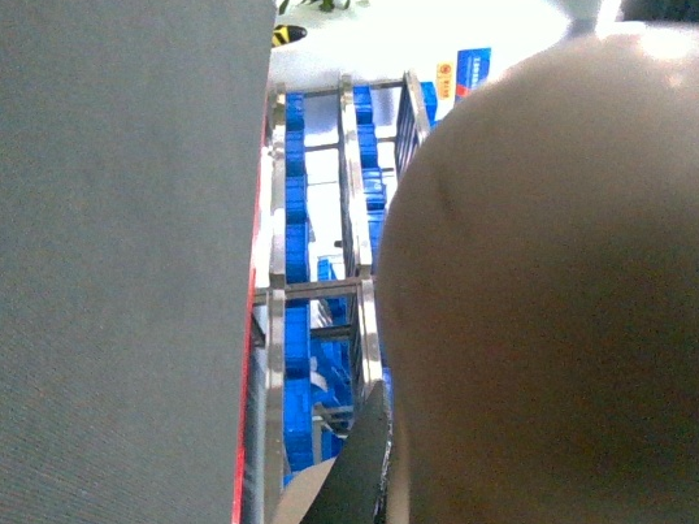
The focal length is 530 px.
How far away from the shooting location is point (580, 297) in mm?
52

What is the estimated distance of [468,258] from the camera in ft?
0.191

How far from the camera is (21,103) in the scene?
0.293 meters

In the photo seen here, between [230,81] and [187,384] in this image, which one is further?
[230,81]

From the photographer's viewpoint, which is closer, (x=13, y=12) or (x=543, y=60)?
(x=543, y=60)

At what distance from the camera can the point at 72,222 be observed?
0.323m

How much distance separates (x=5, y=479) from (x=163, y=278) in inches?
8.39

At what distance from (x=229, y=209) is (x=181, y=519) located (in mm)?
369

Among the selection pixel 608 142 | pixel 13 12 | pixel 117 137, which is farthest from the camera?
pixel 117 137

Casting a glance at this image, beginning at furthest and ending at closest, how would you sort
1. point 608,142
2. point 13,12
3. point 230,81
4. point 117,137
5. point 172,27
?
1. point 230,81
2. point 172,27
3. point 117,137
4. point 13,12
5. point 608,142

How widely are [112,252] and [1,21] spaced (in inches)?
5.64

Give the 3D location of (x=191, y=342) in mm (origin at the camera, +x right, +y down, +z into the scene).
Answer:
(-142, 73, 482)

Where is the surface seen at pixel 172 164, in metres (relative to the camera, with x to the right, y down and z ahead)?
(-0.163, -0.090, 0.496)

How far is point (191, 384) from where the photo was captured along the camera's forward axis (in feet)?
1.539

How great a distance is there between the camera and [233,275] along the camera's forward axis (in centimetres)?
63.9

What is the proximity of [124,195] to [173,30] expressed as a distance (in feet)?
0.789

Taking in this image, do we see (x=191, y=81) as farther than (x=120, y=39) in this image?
Yes

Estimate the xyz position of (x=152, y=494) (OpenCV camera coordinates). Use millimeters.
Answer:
(-138, 165, 372)

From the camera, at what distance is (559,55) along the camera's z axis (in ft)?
0.195

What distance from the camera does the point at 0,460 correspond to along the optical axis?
24.4 cm

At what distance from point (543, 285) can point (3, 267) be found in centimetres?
28.0

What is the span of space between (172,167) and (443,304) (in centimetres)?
47.7

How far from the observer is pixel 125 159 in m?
0.404
